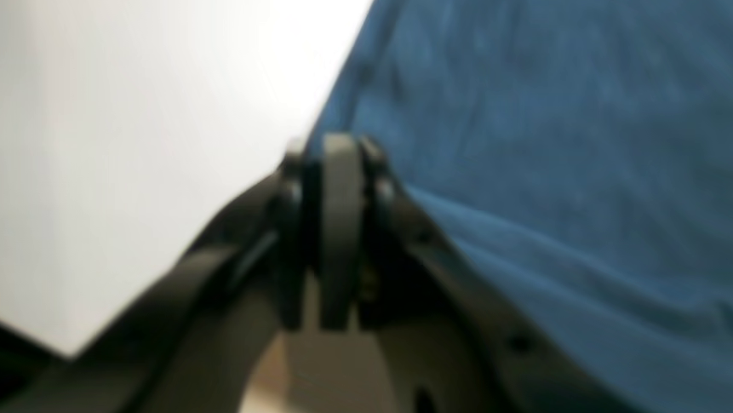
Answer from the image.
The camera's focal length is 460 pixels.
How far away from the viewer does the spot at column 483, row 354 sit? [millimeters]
Close to 64 mm.
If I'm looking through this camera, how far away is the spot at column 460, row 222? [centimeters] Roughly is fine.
Roughly 21 cm.
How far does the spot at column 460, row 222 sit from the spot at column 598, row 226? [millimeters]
I'd say 69 mm.
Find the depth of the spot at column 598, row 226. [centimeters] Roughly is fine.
That's 23 cm.
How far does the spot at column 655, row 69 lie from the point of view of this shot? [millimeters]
240 mm, roughly.
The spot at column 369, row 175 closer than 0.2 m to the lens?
Yes.
